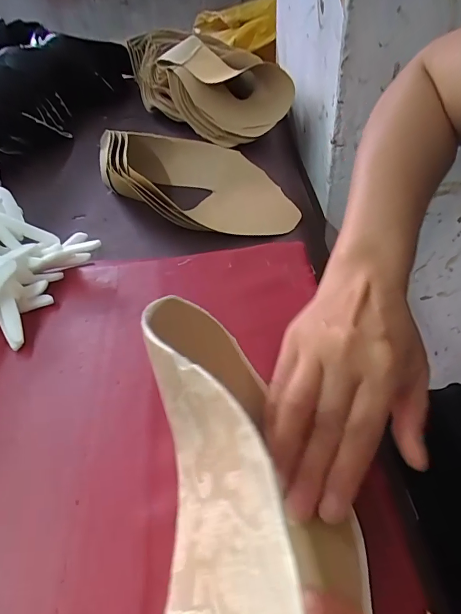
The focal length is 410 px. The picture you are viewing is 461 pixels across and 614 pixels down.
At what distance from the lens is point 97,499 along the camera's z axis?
8.95 inches

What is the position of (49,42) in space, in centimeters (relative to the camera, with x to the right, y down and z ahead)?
(-28.6, -41.9, 64.0)

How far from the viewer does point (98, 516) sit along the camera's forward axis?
8.68 inches

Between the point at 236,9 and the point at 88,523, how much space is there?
5.188 ft

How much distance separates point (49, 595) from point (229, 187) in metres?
0.433

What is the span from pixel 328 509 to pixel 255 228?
1.225 ft

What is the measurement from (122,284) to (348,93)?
0.320 m

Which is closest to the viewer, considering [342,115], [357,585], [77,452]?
[357,585]

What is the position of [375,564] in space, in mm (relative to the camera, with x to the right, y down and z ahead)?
(69, 122, 192)

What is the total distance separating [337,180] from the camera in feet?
1.668

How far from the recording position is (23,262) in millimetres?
341

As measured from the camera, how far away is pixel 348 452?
20.6cm

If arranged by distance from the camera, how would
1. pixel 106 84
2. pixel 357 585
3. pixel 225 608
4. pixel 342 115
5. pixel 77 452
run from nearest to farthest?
1. pixel 225 608
2. pixel 357 585
3. pixel 77 452
4. pixel 342 115
5. pixel 106 84

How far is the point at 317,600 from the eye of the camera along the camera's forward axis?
180mm

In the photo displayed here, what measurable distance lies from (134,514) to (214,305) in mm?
170

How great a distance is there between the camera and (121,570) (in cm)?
20.1

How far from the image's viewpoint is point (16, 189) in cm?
57.0

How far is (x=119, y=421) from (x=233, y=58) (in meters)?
0.562

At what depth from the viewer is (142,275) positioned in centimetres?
35.9

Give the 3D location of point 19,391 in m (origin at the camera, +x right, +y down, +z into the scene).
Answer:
(-0.150, 0.060, 0.287)

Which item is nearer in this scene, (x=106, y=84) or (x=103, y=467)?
(x=103, y=467)

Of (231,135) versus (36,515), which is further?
(231,135)

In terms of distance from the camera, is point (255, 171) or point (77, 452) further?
point (255, 171)
